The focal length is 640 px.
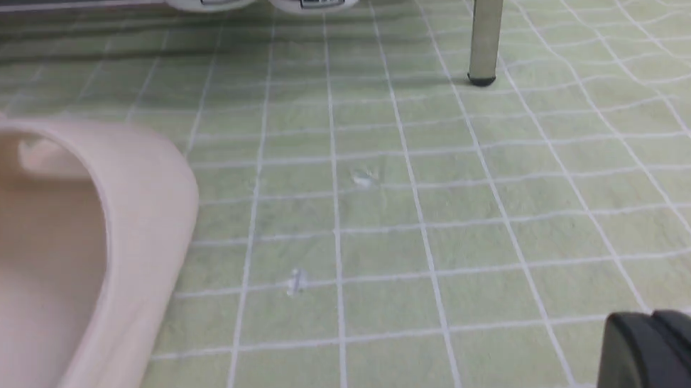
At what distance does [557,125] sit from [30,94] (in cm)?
40.5

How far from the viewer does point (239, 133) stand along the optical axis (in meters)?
0.460

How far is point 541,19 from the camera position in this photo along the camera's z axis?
60.0 centimetres

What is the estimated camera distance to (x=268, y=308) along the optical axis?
317 mm

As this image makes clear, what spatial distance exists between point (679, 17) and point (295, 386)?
20.21 inches

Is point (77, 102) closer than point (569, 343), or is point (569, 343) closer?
point (569, 343)

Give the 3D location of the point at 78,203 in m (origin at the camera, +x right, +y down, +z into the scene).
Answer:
(-0.151, 0.005, 0.375)

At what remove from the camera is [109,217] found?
29.0 centimetres

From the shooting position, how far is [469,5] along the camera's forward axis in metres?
0.635

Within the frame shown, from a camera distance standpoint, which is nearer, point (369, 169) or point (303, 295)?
point (303, 295)

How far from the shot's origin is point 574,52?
1.769 feet

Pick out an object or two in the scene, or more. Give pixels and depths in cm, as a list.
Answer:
- rack leg (488, 15): 47.0 cm

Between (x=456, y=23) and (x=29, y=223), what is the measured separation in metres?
0.410

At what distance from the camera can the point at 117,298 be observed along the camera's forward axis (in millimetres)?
275

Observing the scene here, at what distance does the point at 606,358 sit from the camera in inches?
4.55

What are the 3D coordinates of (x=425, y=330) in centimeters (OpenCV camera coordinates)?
(3.7, 6.5, 30.0)

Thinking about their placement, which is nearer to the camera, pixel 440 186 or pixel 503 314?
pixel 503 314

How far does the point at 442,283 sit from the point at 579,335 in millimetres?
70
